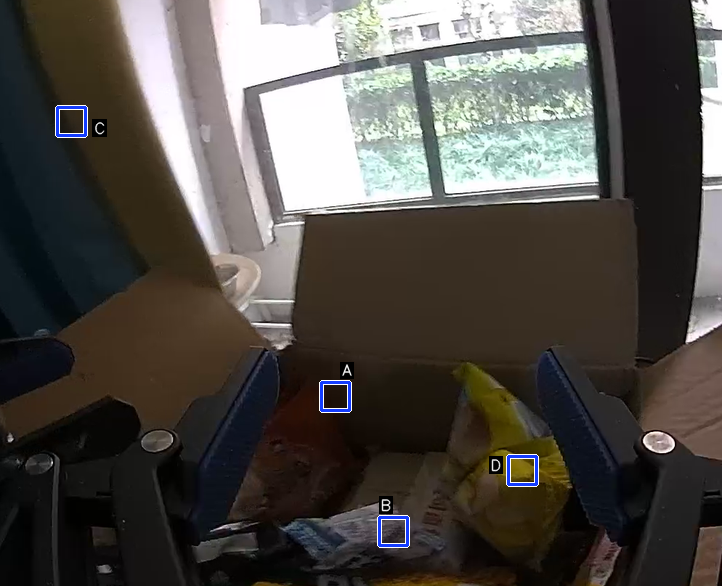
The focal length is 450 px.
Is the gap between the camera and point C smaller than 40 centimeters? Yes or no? yes
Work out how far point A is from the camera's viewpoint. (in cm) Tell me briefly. Relative to the camera, point A sits at a depth of 37.2 centimeters.
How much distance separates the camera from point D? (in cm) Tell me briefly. Along the camera's viewing axis, point D is 19.8 centimeters out.
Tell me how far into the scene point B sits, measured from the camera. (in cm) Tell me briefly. In camera coordinates, point B has a depth of 22.8 centimeters.
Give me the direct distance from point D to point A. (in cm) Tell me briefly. The actual distance between point D and point A is close to 20.0 centimeters.
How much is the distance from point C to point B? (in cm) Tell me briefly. Point C and point B are 34.1 centimeters apart.
